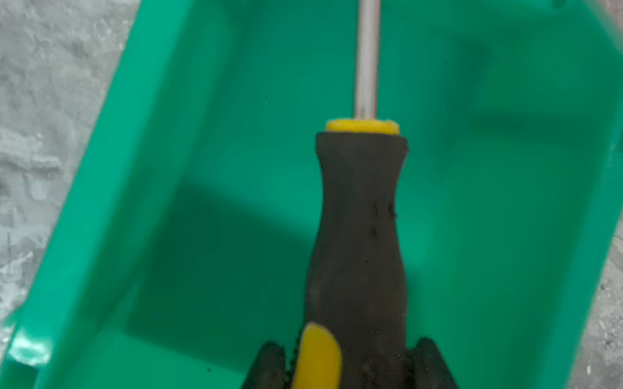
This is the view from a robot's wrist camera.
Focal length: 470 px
* **point (x=567, y=277) depth value (millimetres):** 116
* **estimated 3D distance, point (x=257, y=383) to point (x=558, y=282) (millimetres):** 78
* **point (x=34, y=169) range from camera (millimetres):** 175
* **point (x=558, y=282) depth estimate (millimetres):** 118
* **range to point (x=182, y=301) (millimetres):** 187
* **viewer distance to point (x=603, y=158) (millimetres):** 112
* **range point (x=182, y=301) to point (x=567, y=277) (millimetres):** 131
* **viewer distance to point (x=257, y=383) (millimetres):** 83
